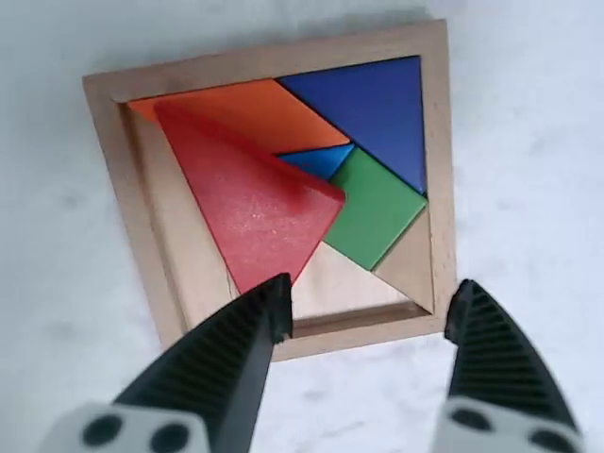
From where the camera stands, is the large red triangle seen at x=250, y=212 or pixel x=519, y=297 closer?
large red triangle seen at x=250, y=212
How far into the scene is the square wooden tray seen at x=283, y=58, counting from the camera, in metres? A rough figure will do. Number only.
0.15
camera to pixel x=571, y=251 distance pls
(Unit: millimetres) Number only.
210
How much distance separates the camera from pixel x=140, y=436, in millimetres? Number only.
72
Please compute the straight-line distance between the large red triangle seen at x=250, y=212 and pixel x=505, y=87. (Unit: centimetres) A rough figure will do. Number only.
12
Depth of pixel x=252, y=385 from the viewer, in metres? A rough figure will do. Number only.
0.10
